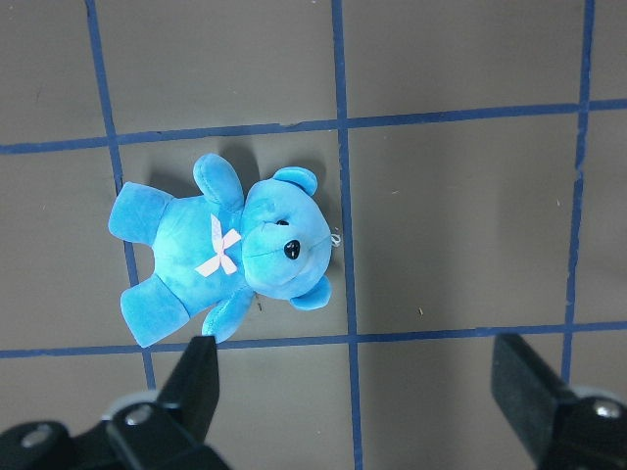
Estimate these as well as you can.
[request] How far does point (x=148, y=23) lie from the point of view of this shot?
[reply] about 446 mm
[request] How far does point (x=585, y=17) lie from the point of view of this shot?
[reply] about 436 mm
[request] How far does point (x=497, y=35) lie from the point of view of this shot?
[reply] about 441 mm
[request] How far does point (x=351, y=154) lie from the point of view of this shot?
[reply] about 462 mm
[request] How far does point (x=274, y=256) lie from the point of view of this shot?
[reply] about 395 mm
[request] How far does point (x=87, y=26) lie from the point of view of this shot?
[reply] about 449 mm
